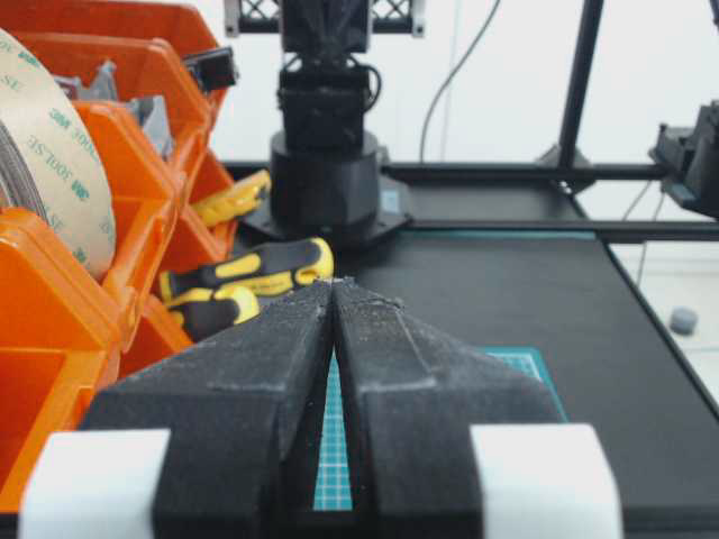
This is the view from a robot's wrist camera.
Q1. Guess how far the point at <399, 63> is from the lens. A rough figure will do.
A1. 1881 millimeters

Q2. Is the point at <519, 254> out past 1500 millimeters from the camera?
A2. no

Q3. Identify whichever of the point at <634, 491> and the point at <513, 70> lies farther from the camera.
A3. the point at <513, 70>

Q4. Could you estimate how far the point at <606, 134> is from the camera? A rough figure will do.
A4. 1991 millimeters

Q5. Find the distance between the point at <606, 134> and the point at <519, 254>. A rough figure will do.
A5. 1389 millimeters

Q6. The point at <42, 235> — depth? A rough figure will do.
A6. 204 millimeters

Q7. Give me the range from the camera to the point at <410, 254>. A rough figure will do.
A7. 756 millimeters

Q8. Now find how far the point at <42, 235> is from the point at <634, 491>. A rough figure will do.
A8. 429 millimeters

